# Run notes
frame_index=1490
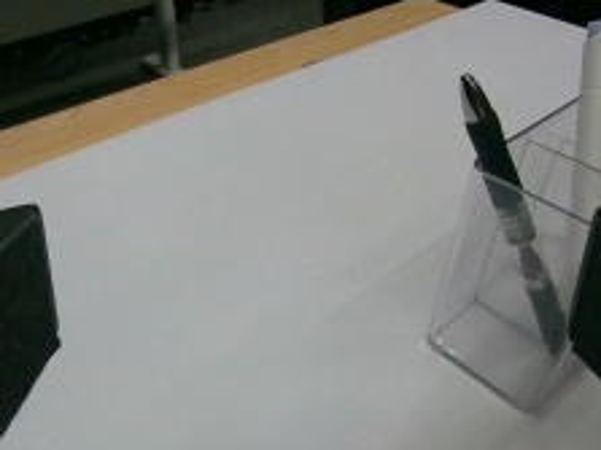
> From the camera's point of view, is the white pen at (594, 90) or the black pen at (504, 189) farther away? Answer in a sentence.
Of the black pen at (504, 189) and the white pen at (594, 90), the one farther from the camera is the white pen.
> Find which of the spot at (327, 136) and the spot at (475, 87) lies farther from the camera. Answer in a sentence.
From the camera's viewpoint, the farther of the spot at (327, 136) and the spot at (475, 87) is the spot at (327, 136).
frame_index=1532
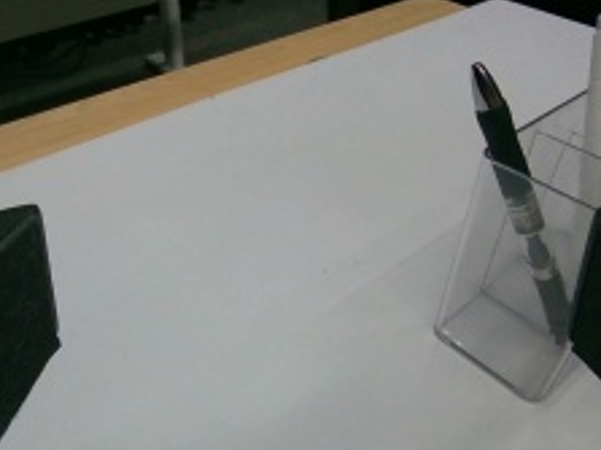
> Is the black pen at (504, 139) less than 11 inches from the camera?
Yep
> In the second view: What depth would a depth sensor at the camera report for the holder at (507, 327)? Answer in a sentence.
The image puts the holder at (507, 327) at a depth of 10.1 inches.
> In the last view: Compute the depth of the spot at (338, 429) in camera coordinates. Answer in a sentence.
The z-distance from the camera to the spot at (338, 429) is 9.8 inches.
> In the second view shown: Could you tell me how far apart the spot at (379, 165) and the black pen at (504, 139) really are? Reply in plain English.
Straight-line distance, the spot at (379, 165) to the black pen at (504, 139): 7.4 inches.
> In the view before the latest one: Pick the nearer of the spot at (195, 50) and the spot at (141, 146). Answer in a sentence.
When the spot at (195, 50) and the spot at (141, 146) are compared by distance to the camera, the closer is the spot at (141, 146).
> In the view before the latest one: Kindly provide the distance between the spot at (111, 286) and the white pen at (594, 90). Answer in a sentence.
In the real scene, the spot at (111, 286) and the white pen at (594, 90) are separated by 10.0 inches, point to point.
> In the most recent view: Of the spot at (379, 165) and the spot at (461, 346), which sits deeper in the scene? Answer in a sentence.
Between the spot at (379, 165) and the spot at (461, 346), the one lying at greater depth is the spot at (379, 165).
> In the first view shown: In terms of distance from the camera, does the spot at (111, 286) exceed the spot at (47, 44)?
Nope
